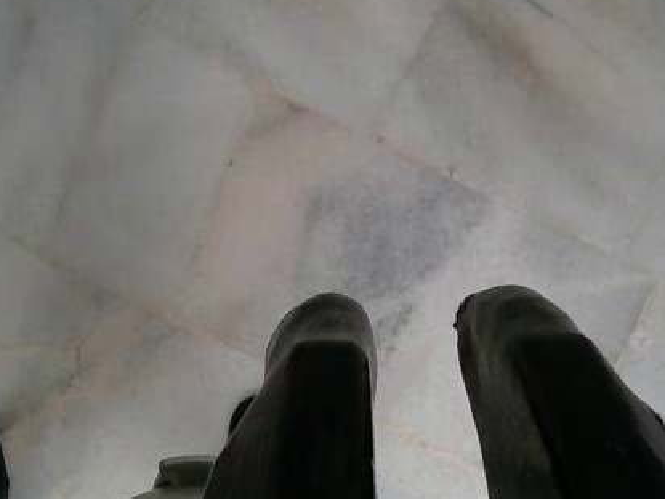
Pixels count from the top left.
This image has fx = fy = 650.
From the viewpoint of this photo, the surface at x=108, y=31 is 26.7 in away.
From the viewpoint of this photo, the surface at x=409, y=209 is 26.1 in away.
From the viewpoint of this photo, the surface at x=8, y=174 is 26.1 in away.
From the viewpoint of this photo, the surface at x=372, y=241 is 26.0 in away.
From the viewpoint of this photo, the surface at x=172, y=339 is 25.6 in away.
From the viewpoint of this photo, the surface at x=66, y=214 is 26.0 in away.
